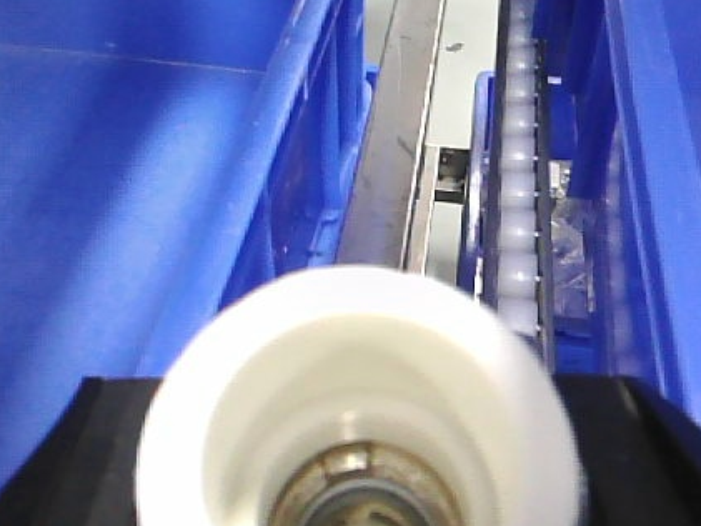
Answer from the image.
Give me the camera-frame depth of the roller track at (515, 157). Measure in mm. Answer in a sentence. The roller track at (515, 157) sits 553 mm from the camera.
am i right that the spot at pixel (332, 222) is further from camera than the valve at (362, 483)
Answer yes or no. Yes.
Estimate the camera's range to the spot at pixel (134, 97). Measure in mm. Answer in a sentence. From where the picture was taken, the spot at pixel (134, 97) is about 576 mm away.
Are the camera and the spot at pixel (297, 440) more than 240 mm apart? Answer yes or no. No.
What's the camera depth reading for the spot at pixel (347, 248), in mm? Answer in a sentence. In camera coordinates, the spot at pixel (347, 248) has a depth of 433 mm.
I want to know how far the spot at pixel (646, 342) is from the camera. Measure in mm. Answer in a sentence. From the viewpoint of this photo, the spot at pixel (646, 342) is 243 mm away.
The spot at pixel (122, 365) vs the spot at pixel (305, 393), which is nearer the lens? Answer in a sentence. When the spot at pixel (122, 365) and the spot at pixel (305, 393) are compared by distance to the camera, the closer is the spot at pixel (305, 393).
